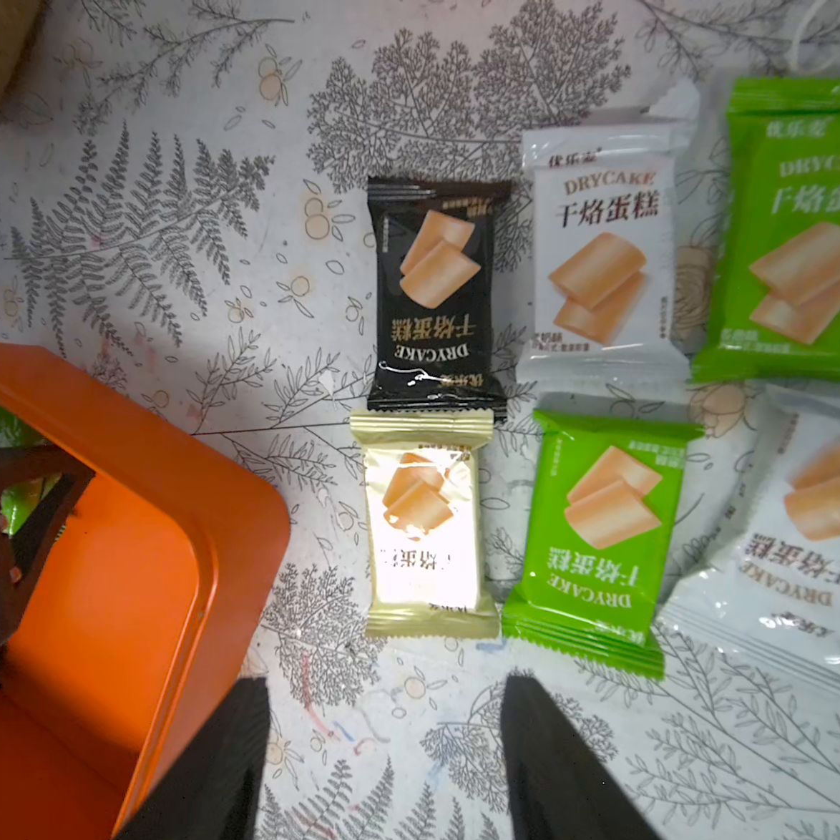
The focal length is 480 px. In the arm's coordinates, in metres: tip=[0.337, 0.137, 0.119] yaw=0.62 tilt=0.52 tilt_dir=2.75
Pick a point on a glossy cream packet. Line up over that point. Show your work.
Glossy cream packet: pixel (431, 597)
Spot straight below the gripper: (455, 569)
Offset right in the image ≈ -0.010 m
Offset up in the image ≈ -0.012 m
Image right, in the arm's axes = (cos(yaw), sin(yaw)) = (cos(0.62), sin(0.62)) = (0.814, 0.581)
Image up, in the arm's axes = (-sin(yaw), cos(yaw)) = (-0.581, 0.814)
Move = offset right · image right + offset up · image up = -0.010 · (0.814, 0.581) + (-0.012) · (-0.581, 0.814) = (-0.001, -0.016) m
New position = tip + move = (0.337, 0.137) + (-0.001, -0.016) = (0.336, 0.121) m
Distance to move = √((-0.001)² + (-0.016)²) = 0.016 m
Already lined up (within 0.02 m)? 0.016 < 0.02, so yes
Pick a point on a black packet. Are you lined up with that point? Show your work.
Black packet: pixel (431, 373)
Spot straight below the gripper: (455, 569)
Offset right in the image ≈ -0.009 m
Offset up in the image ≈ 0.068 m
Image right, in the arm's axes = (cos(yaw), sin(yaw)) = (cos(0.62), sin(0.62)) = (0.814, 0.581)
Image up, in the arm's axes = (-sin(yaw), cos(yaw)) = (-0.581, 0.814)
Move = offset right · image right + offset up · image up = -0.009 · (0.814, 0.581) + 0.068 · (-0.581, 0.814) = (-0.047, 0.050) m
New position = tip + move = (0.337, 0.137) + (-0.047, 0.050) = (0.290, 0.187) m
Distance to move = √((-0.047)² + 0.050²) = 0.069 m
Lined up (within 0.02 m)? 0.069 ≥ 0.02, so no
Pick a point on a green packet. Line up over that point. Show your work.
Green packet: pixel (828, 141)
Spot straight below the gripper: (455, 569)
Offset right in the image ≈ 0.108 m
Offset up in the image ≈ 0.128 m
Image right, in the arm's axes = (cos(yaw), sin(yaw)) = (cos(0.62), sin(0.62)) = (0.814, 0.581)
Image up, in the arm's axes = (-sin(yaw), cos(yaw)) = (-0.581, 0.814)
Move = offset right · image right + offset up · image up = 0.108 · (0.814, 0.581) + 0.128 · (-0.581, 0.814) = (0.014, 0.167) m
New position = tip + move = (0.337, 0.137) + (0.014, 0.167) = (0.351, 0.304) m
Distance to move = √(0.014² + 0.167²) = 0.168 m
Already lined up (within 0.02 m)? 0.168 ≥ 0.02, so no
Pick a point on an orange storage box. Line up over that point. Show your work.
Orange storage box: pixel (31, 764)
Spot straight below the gripper: (455, 569)
Offset right in the image ≈ -0.219 m
Offset up in the image ≈ -0.117 m
Image right, in the arm's axes = (cos(yaw), sin(yaw)) = (cos(0.62), sin(0.62)) = (0.814, 0.581)
Image up, in the arm's axes = (-sin(yaw), cos(yaw)) = (-0.581, 0.814)
Move = offset right · image right + offset up · image up = -0.219 · (0.814, 0.581) + (-0.117) · (-0.581, 0.814) = (-0.110, -0.222) m
New position = tip + move = (0.337, 0.137) + (-0.110, -0.222) = (0.227, -0.085) m
Distance to move = √((-0.110)² + (-0.222)²) = 0.248 m
Already lined up (within 0.02 m)? 0.248 ≥ 0.02, so no
